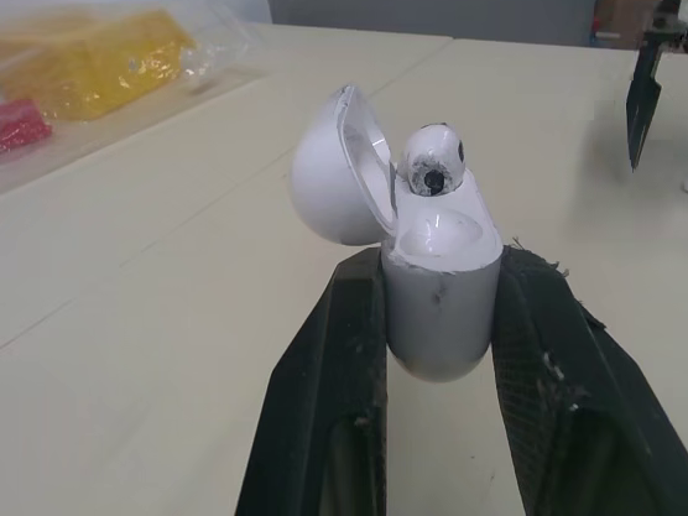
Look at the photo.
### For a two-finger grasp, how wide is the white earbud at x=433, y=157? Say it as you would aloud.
One centimetre

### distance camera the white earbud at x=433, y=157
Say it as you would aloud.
Eight centimetres

